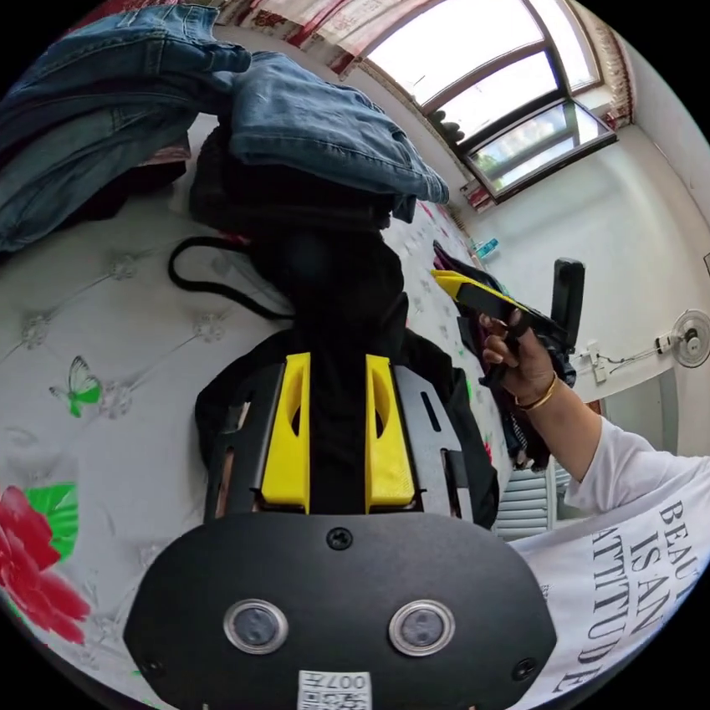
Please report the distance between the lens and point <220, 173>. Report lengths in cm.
21.3 centimeters
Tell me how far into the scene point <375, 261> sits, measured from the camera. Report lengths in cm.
28.6 centimeters
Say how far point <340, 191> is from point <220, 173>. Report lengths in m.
0.173 meters
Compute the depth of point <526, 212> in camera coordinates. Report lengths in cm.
151.0 centimeters
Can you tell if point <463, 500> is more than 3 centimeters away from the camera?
yes
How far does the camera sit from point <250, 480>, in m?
0.061 meters
